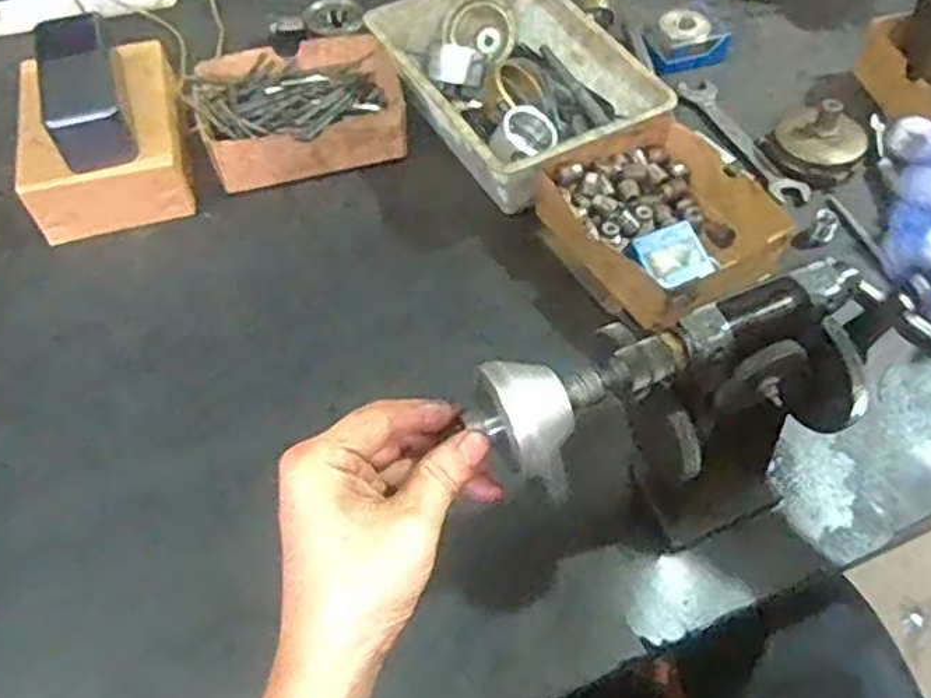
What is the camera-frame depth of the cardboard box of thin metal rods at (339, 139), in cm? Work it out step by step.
Edges: (198, 132), (402, 88)
Actual span across the line of sight ~ 18.4 cm
Span in the image = sqrt((402 - 198)**2 + (132 - 88)**2) = 209 px
Focal length ~ 780 px
Distance = focal length * actual span / span in the image = 780 * 18.4 / 209 = 68.7 cm
